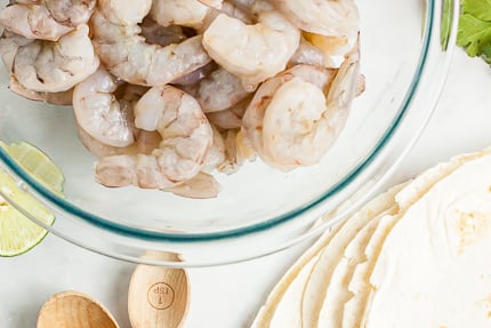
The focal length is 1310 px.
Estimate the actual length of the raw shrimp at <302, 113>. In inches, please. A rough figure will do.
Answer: It's about 2 inches long.
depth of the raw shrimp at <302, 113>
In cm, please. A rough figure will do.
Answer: 50 centimetres.
